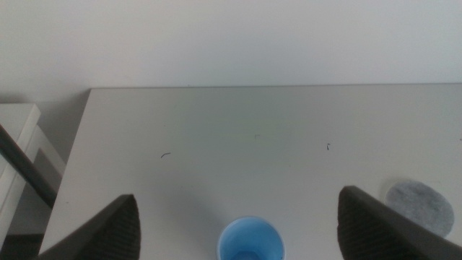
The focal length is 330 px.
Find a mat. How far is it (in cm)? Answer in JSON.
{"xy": [419, 204], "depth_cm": 45.2}
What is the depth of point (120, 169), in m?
0.492
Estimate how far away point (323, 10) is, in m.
0.487
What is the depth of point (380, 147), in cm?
52.4
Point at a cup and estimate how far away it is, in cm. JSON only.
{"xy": [251, 242], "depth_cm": 39.5}
